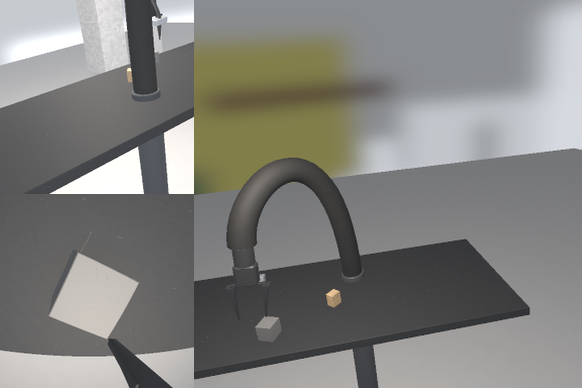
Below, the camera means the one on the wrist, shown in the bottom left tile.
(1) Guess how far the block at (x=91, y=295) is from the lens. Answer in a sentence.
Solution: I'd say 4.7 inches.
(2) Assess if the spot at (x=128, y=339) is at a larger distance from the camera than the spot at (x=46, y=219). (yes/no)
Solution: yes
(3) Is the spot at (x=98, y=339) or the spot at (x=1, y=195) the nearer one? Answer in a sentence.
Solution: The nearer one is the spot at (x=1, y=195).
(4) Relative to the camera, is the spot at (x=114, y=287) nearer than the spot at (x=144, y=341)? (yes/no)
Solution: yes
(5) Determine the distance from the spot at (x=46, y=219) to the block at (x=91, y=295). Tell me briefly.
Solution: roughly 3.3 inches
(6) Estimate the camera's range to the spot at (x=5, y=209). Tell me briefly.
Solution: Roughly 5.2 inches from the viewpoint.
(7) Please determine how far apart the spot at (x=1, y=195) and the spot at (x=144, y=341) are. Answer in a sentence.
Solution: I'd say 8.9 inches.
